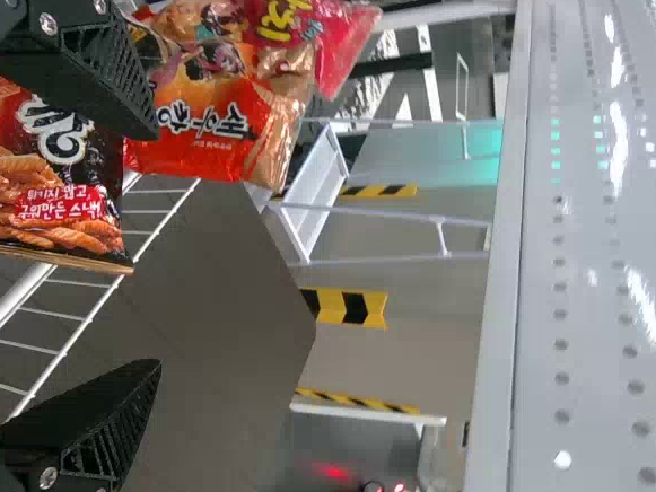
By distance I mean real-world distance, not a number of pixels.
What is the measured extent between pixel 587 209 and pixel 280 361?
889 mm

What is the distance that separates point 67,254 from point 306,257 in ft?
4.677

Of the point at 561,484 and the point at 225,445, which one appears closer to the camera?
the point at 561,484

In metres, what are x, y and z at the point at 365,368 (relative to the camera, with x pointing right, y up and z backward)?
(0.156, -0.514, -1.856)

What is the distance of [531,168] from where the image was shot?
265 millimetres

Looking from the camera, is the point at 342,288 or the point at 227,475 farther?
the point at 342,288

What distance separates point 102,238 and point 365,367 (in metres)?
1.663

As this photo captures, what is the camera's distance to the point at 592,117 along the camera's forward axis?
28.2cm

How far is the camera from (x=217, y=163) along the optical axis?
0.351 m

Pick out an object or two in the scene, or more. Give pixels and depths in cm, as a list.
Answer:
- black bag (47, 183): 27.7 cm

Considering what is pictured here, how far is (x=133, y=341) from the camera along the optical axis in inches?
25.96

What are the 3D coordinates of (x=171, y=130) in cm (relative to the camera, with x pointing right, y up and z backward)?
(-13.0, 9.6, -37.1)

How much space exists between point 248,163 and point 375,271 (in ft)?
4.586

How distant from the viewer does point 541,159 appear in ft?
0.879

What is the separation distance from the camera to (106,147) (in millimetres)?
307

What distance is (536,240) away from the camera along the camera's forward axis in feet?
0.736

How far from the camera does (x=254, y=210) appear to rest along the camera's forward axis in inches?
36.26

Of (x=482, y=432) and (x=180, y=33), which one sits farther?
(x=180, y=33)
